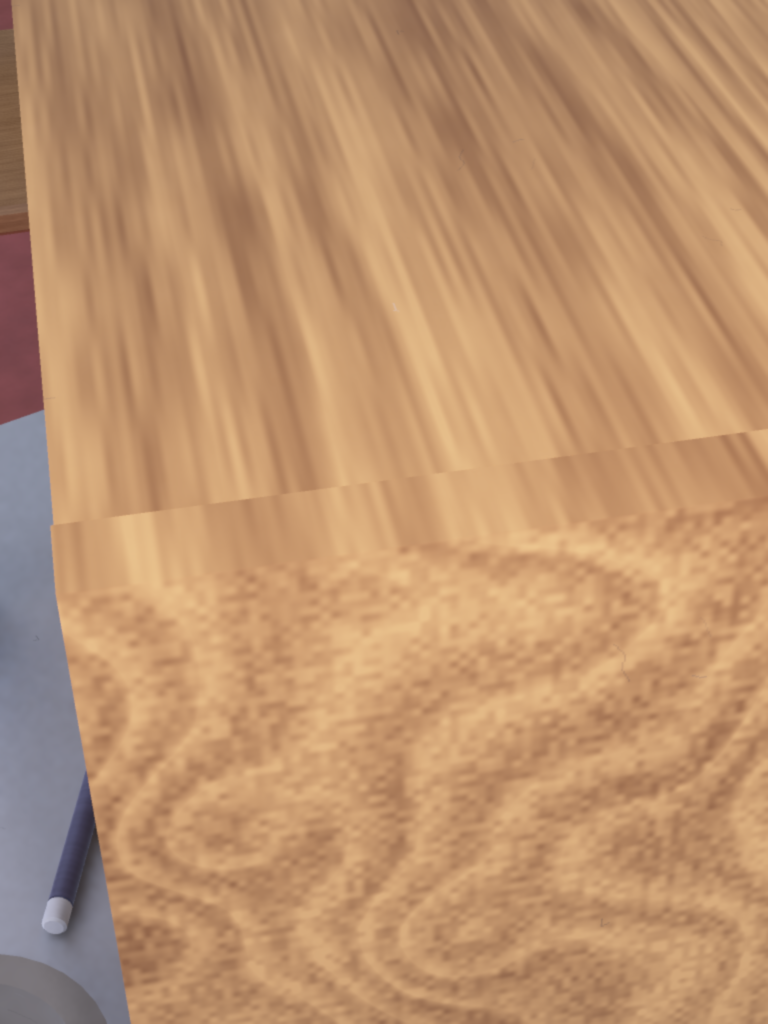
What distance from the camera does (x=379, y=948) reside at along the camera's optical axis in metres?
0.352

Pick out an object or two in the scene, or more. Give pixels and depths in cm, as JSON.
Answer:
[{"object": "pen", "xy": [70, 863], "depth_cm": 69.4}]

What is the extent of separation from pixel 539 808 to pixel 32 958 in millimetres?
384

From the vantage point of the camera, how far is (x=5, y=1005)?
2.100 ft

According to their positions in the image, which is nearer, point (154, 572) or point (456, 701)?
point (154, 572)

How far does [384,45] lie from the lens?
0.444 meters

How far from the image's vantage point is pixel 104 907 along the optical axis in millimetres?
689

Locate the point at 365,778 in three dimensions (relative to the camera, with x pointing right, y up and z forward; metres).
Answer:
(-0.003, -0.046, 0.323)

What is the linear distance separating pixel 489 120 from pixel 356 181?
4.0 centimetres

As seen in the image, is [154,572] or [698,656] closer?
[154,572]

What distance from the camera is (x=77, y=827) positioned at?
70.8cm

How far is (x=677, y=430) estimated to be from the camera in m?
0.317

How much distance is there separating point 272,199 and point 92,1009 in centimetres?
34.1

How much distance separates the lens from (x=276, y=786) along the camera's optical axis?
32.0cm

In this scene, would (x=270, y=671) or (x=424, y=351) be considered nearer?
(x=270, y=671)

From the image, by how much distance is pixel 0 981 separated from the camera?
0.634 meters

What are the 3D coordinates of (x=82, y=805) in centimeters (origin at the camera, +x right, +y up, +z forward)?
(-11.7, -11.3, 71.7)

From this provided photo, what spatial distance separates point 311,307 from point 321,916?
0.114 metres
